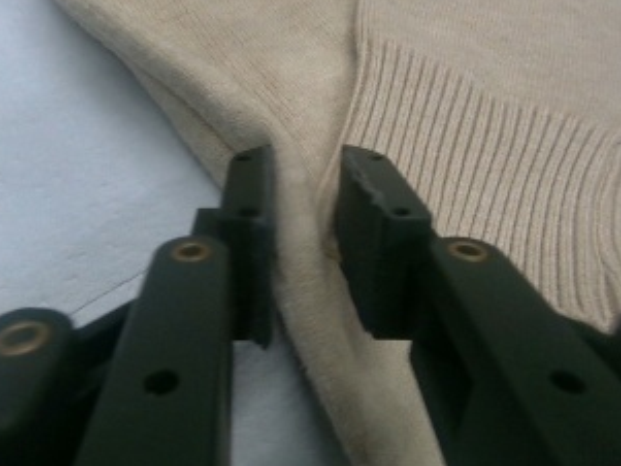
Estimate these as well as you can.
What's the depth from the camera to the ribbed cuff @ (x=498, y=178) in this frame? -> Roughly 128 mm.
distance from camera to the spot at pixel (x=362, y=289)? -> It's 87 mm away.
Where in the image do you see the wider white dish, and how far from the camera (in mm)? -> I can't tell, because I don't see any wider white dish.
